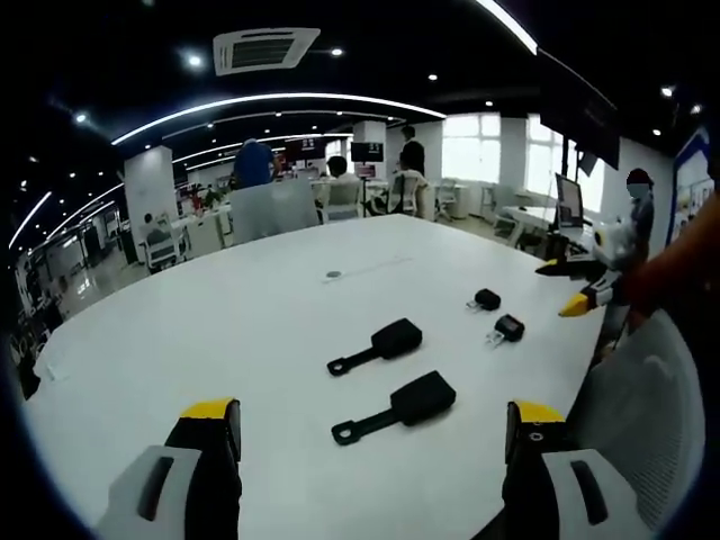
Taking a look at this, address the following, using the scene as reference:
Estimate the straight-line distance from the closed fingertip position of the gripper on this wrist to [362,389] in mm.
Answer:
210

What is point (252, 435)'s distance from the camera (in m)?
0.233

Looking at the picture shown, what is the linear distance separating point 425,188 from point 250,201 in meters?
2.778

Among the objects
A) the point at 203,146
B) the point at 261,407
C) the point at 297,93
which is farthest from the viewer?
the point at 203,146

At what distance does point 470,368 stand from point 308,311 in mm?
332

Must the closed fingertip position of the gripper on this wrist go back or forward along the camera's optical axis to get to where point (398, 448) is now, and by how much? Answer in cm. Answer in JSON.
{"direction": "forward", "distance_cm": 11.3}

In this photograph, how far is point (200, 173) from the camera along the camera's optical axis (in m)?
4.946

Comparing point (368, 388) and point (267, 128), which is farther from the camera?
point (267, 128)

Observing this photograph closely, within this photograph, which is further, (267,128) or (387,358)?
(267,128)

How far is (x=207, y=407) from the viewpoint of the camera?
0.078 m

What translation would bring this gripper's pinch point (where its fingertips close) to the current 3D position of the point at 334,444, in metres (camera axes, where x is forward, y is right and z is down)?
(0.118, -0.048, 0.122)

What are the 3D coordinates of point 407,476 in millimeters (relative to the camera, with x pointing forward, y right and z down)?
(196, 38, 200)

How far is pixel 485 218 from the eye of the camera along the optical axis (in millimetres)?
4175

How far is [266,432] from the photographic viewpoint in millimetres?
241

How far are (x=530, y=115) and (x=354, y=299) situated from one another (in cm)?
469.8

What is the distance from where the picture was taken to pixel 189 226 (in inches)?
90.94

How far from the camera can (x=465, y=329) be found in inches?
16.45

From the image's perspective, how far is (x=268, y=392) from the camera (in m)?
0.300

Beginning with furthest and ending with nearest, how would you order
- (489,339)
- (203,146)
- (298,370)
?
(203,146) > (489,339) > (298,370)

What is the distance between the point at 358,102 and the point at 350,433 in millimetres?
6031

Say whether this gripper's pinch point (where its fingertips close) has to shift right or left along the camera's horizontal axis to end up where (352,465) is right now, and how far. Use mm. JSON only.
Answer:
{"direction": "left", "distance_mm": 25}

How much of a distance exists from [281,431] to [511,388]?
1.057 feet

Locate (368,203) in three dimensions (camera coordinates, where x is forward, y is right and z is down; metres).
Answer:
(3.424, -0.062, -1.313)

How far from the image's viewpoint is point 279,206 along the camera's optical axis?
3.647 feet

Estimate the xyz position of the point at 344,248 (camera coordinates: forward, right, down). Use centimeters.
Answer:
(83.5, -9.9, -15.0)

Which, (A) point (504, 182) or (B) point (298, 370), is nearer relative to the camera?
(B) point (298, 370)

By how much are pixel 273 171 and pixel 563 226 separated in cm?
302.3
